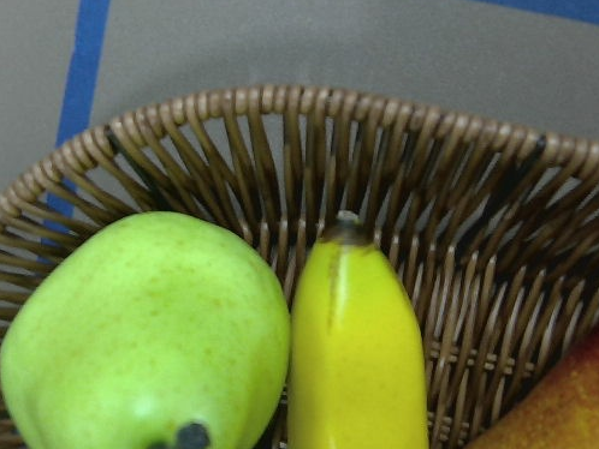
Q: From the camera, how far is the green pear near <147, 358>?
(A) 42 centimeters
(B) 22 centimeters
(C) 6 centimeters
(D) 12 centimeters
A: D
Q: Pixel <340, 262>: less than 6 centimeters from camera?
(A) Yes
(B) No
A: B
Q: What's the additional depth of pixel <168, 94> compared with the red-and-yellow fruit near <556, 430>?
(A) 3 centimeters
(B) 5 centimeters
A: B
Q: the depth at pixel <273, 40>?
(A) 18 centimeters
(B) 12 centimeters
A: A
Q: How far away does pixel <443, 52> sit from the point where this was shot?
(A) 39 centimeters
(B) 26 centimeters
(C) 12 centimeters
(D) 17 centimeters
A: D
